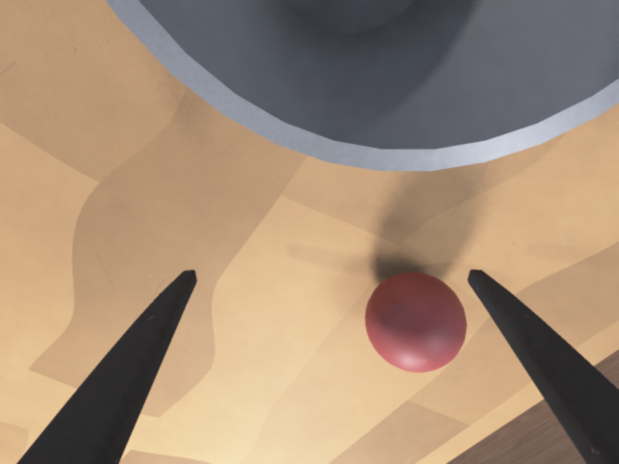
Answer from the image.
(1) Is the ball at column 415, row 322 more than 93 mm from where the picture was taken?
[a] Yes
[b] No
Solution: a
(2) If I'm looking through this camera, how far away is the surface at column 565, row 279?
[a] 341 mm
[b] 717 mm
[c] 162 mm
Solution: c
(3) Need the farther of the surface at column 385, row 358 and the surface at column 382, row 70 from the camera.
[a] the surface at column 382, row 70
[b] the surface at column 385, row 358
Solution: b
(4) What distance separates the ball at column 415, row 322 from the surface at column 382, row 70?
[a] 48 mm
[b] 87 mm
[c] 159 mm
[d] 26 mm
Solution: b
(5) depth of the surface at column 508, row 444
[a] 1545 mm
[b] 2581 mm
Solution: a
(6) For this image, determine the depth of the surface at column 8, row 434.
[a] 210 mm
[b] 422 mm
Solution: a
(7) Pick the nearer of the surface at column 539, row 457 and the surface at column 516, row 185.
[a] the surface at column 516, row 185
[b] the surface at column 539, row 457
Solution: a
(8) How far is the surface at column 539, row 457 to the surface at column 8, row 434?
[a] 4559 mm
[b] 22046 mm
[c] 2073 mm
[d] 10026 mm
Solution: c
